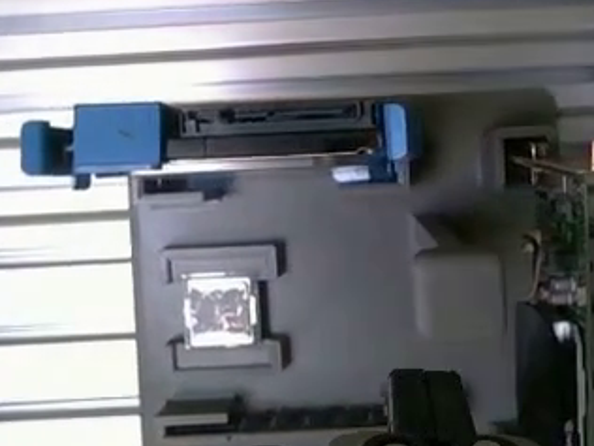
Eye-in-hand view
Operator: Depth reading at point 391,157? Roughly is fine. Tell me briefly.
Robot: Roughly 21 cm.
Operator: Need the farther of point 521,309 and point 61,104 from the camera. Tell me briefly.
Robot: Point 61,104, by depth.
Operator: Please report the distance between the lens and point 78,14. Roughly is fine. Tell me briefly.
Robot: Close to 38 cm.
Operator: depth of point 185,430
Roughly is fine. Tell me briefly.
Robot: 37 cm or so.
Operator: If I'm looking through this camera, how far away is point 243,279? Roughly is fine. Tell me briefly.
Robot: Estimated at 37 cm.
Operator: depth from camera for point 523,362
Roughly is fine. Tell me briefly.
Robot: About 33 cm from the camera.
